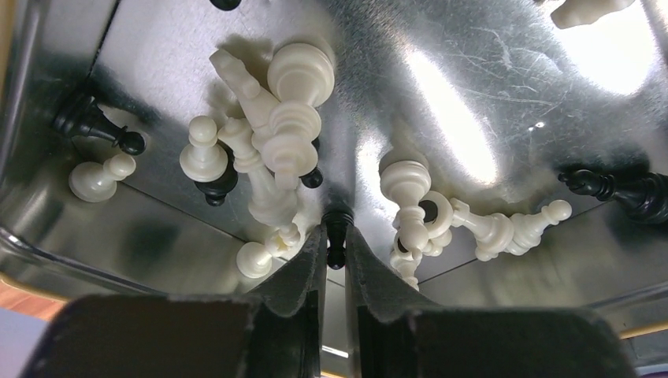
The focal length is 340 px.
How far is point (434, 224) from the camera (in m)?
0.132
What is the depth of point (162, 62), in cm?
10.4
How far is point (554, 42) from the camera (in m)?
0.097
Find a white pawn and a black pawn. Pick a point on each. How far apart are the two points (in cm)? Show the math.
White pawn: pixel (94, 176), depth ≈ 12.2 cm
Black pawn: pixel (641, 193), depth ≈ 12.2 cm
Gap in the image plane ≈ 19.9 cm
Depth gap = 12.2 - 12.2 = 0.0 cm
Straight-line distance = √(gap in the image plane² + depth gap²) = √(19.9² + 0.0²) = 19.9 cm
